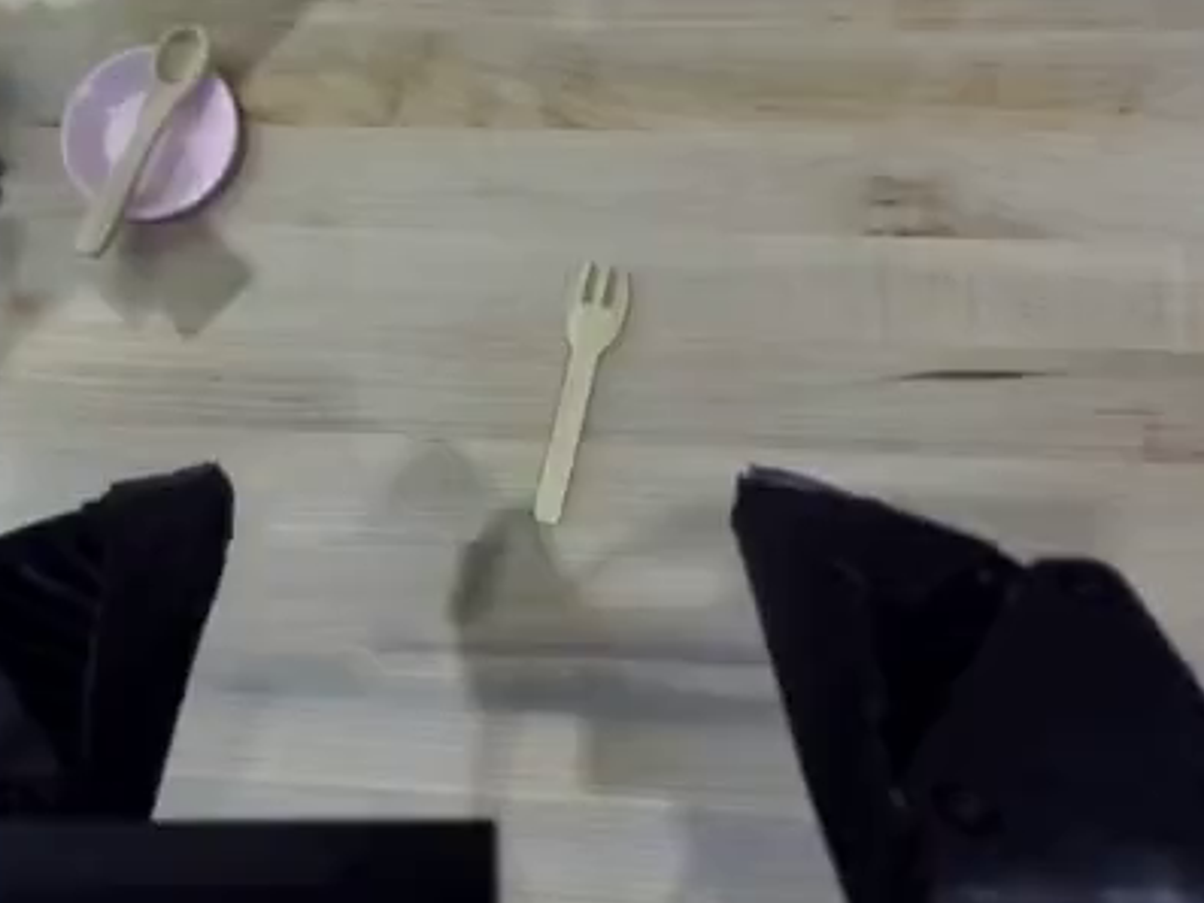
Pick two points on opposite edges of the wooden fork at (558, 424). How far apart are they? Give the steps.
Physical size: about 10.9 cm
Opposite edges: (531, 511), (610, 266)
Size in the image = sqrt((610 - 531)^2 + (511 - 266)^2) = 257 px
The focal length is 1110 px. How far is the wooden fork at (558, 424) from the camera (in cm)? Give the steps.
Depth = focal length * physical size / size in the image = 1110 * 10.9 / 257 = 47.1 cm
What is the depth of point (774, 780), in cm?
43.9
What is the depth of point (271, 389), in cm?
47.7
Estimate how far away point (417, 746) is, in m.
0.45
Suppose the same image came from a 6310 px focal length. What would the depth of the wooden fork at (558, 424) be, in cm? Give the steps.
Depth = focal length * physical size / size in the image = 6310 * 10.9 / 257 = 267.6 cm
